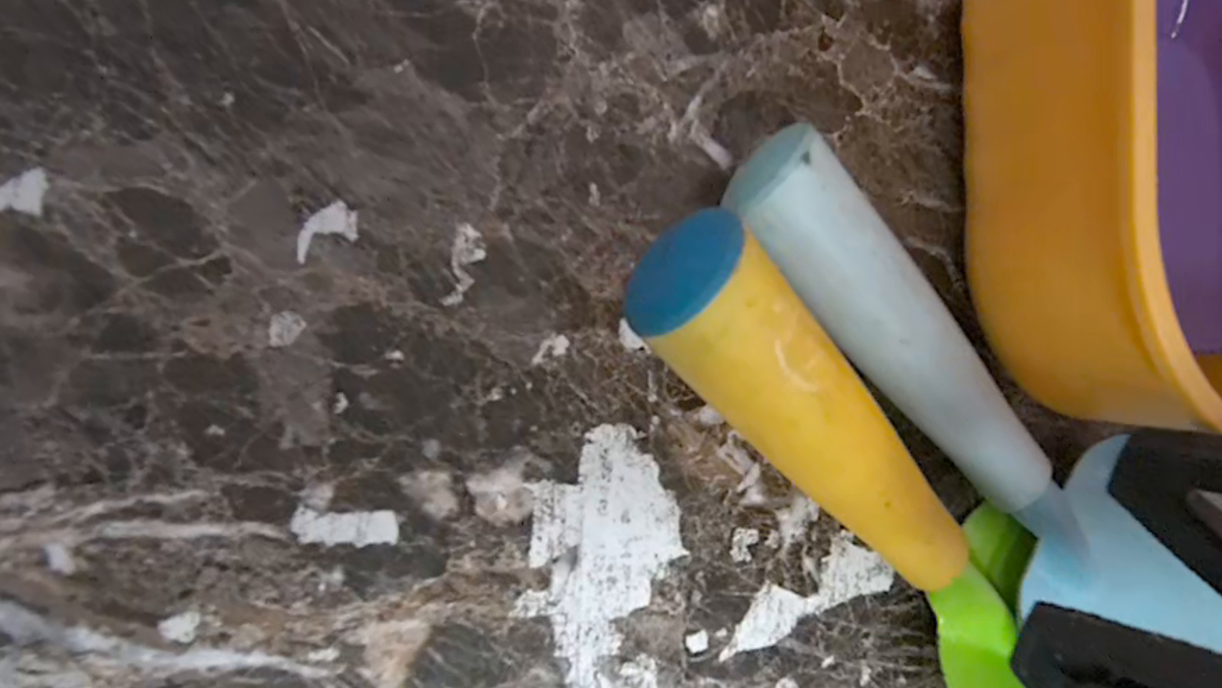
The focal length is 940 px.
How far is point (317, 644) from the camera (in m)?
0.172
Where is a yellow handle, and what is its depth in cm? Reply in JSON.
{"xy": [755, 355], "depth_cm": 15.9}
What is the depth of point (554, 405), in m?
0.191
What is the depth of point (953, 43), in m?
0.236
